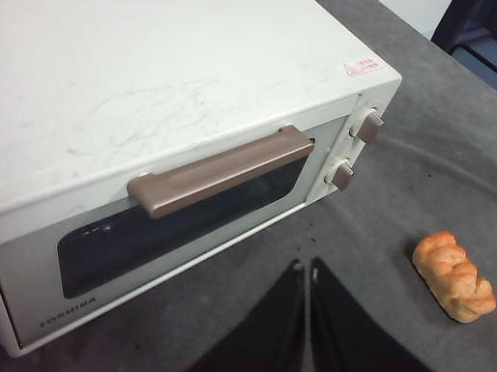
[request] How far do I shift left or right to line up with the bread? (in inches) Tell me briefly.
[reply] Something like 6.4 inches to the right.
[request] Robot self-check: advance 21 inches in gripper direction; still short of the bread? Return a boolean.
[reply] false
